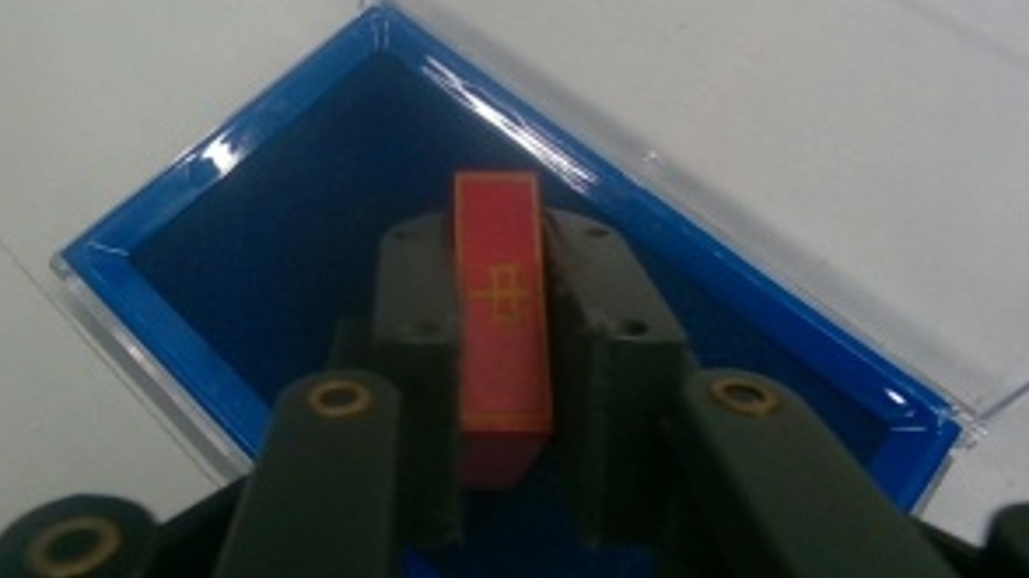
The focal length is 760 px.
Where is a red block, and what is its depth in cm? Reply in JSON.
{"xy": [495, 204], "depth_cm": 10.0}
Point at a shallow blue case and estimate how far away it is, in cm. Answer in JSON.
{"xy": [222, 267], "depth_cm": 13.6}
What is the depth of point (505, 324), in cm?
9.1
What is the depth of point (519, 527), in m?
0.116
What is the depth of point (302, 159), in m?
0.146
